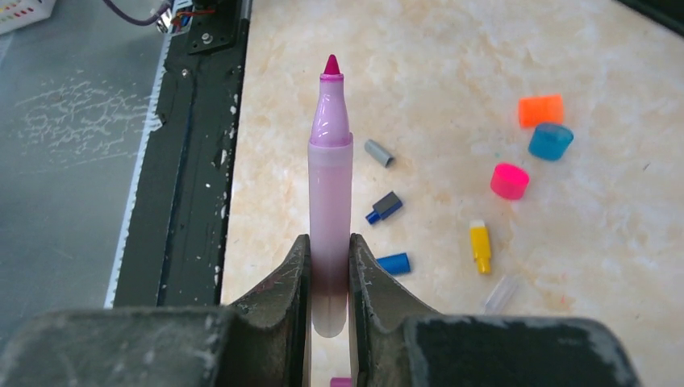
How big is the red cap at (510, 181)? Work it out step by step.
Real span ≈ 2.5 cm
Opposite edges: (493, 174), (525, 188)
Span in the image = √((525 - 493)² + (188 - 174)²) = 35 px
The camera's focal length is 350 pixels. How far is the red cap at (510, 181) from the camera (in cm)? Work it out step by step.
Distance = focal length × real span / span in the image = 350 × 2.5 / 35 = 25.0 cm
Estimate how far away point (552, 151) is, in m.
0.272
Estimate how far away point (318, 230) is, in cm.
11.6
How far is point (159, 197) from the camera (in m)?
0.380
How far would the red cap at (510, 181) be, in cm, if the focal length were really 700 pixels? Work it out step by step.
Distance = focal length × real span / span in the image = 700 × 2.5 / 35 = 50.0 cm
